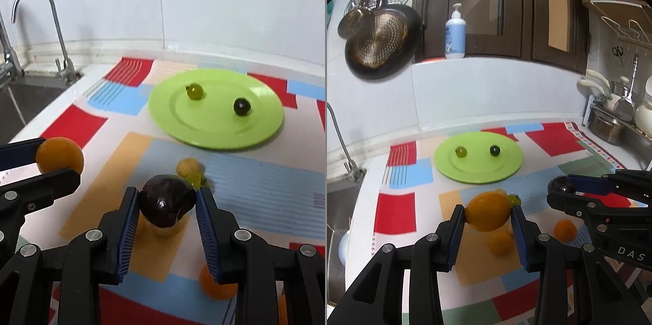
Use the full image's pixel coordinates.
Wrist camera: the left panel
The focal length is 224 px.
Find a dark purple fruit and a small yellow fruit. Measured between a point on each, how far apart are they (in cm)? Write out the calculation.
Dark purple fruit: pixel (167, 201), depth ≈ 10.6 cm
Small yellow fruit: pixel (187, 166), depth ≈ 25.0 cm
Difference across the image ≈ 2.3 cm
Depth difference = 25.0 - 10.6 = 14.4 cm
Distance = sqrt(difference across the image^2 + depth difference^2) = sqrt(2.3^2 + 14.4^2) = 14.6 cm
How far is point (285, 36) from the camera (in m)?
0.364
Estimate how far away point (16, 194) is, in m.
0.085
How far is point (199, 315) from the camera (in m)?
0.145
